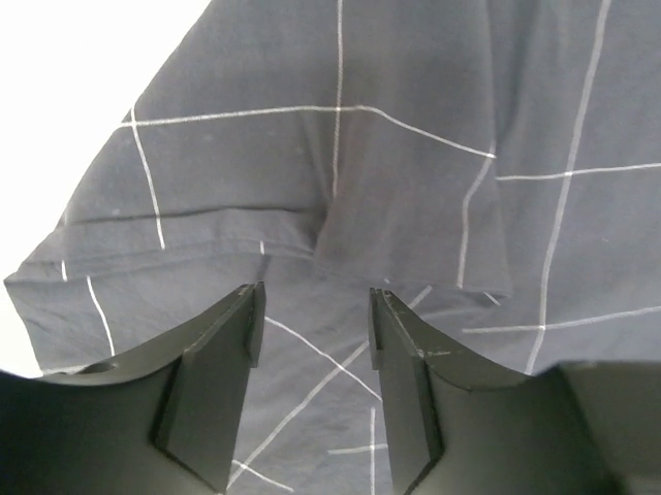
State how much farther from the camera the point at (94,347) is than the point at (76,211). Use centimetres. Roughly is fine. Reply in plain English. Around 3 cm, I think.
Tell me which of the point at (320,335) and the point at (328,70) sits nearer to the lens. Reply in plain English. Should be the point at (328,70).
What depth does the camera see the point at (57,68) at? Use centimetres. Roughly is fine. Reply in plain English. Roughly 16 cm.
Please tell me the depth of the point at (631,77) as seen from the camera. Use centimetres. Roughly is fine. Reply in plain English. I'd estimate 17 cm.
At what distance from the camera does the point at (219,20) appear? Use centimetres. Roughly is fine. Reply in plain English. Somewhere near 15 cm.
